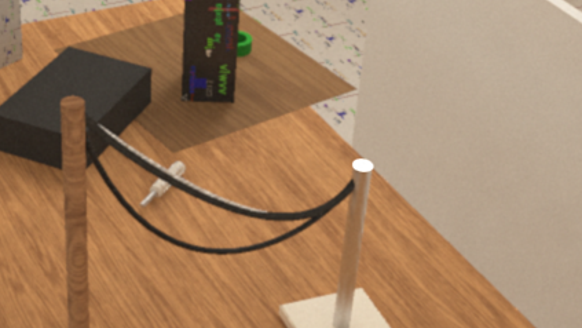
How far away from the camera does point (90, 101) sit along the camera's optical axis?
1567mm

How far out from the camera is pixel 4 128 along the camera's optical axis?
5.025ft

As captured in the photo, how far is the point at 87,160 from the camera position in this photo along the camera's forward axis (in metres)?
1.531

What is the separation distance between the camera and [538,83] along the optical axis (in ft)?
5.977

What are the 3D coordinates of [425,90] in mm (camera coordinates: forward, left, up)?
(2083, -223, 122)

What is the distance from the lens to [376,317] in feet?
4.352

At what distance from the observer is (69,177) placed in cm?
105.6

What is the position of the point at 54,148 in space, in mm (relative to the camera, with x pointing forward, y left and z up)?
(1517, 293, 20)

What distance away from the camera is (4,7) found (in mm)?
1685

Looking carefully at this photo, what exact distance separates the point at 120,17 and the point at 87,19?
0.167ft

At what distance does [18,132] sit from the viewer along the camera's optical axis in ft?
5.008

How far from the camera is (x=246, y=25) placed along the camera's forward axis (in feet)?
6.185

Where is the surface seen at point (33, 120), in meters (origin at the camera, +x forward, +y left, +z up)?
(1.520, 0.320, 0.054)
